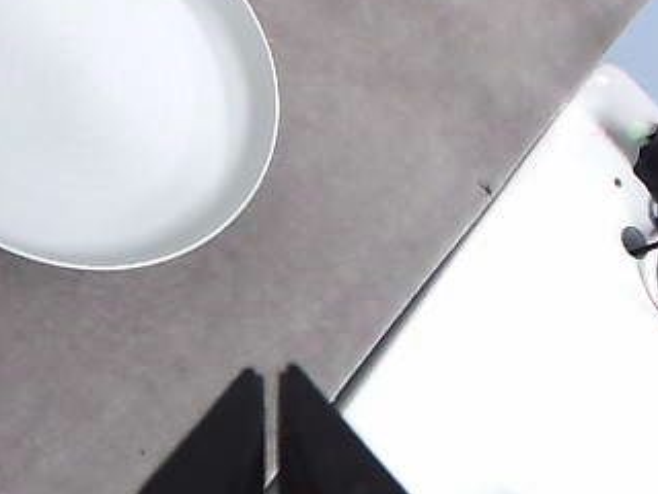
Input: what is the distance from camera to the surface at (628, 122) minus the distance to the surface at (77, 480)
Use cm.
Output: 23.3 cm.
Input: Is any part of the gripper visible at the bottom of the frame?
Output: Yes, two black fingertips.
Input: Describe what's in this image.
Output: A wrist-camera view looks down on a grey-brown surface with a round white dish at upper left, black gripper fingers at the bottom, and a bright white surface with some dark hardware on the right.
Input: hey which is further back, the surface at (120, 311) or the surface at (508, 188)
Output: The surface at (508, 188).
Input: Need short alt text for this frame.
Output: White dish on grey-brown surface, seen from gripper
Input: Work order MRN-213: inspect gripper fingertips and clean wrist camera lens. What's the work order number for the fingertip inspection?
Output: MRN-213
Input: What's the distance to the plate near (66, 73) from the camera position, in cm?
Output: 40.9 cm.
